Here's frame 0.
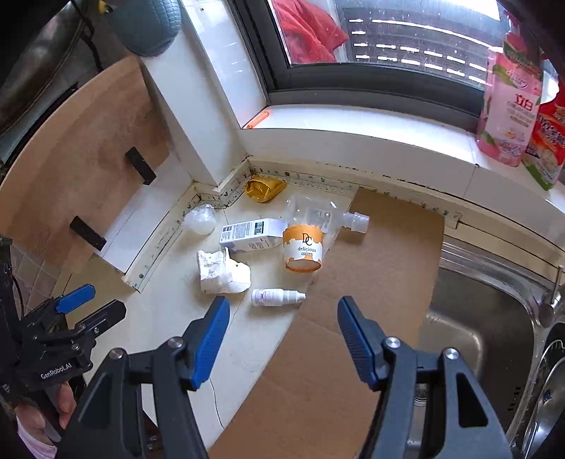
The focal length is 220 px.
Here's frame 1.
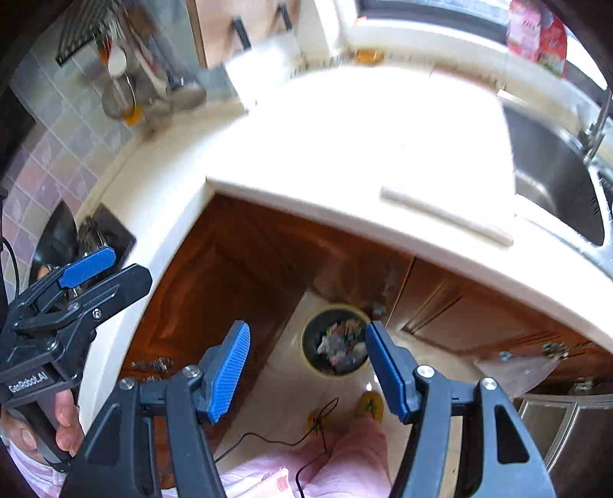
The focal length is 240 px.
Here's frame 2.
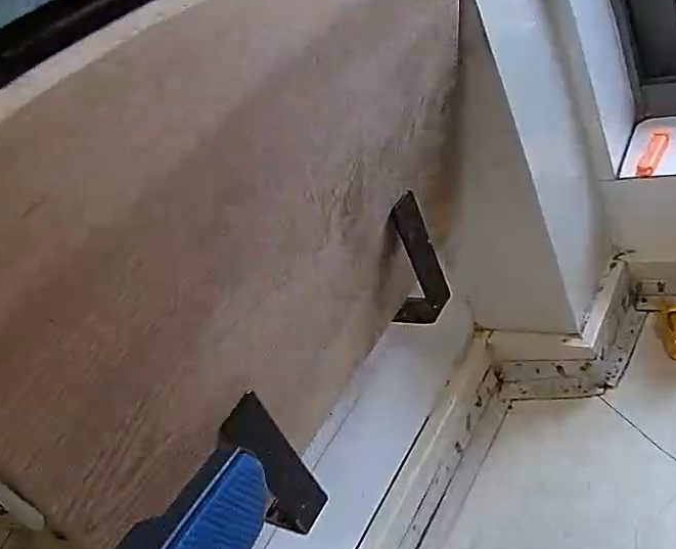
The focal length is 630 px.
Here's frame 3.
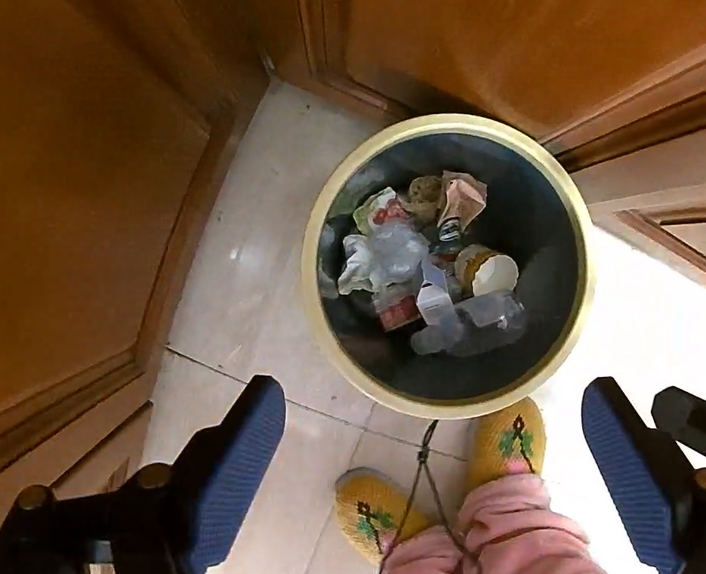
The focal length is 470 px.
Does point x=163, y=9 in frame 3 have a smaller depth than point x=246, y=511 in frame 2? No
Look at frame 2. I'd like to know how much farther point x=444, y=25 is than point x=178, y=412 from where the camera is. 9.6cm
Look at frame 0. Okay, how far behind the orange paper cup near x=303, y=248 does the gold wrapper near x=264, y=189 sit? 12.2cm
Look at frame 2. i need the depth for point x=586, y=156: 45.0cm
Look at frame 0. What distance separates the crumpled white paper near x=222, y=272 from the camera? 30.9cm
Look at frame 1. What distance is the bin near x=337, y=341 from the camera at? 84.1cm
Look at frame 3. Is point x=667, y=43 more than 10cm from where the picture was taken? Yes
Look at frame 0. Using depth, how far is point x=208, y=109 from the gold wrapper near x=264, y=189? 19.3cm
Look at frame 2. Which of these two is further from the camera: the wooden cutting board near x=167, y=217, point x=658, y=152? Point x=658, y=152
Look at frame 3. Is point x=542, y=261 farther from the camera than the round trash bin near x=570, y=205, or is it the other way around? Point x=542, y=261
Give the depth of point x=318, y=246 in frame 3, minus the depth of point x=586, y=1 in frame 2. -9.5cm
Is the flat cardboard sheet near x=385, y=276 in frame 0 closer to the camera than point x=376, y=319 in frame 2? Yes
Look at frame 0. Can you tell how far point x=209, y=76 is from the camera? 29.3cm
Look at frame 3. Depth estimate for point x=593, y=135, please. 28.6cm
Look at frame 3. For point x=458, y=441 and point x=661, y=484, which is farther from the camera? Point x=458, y=441
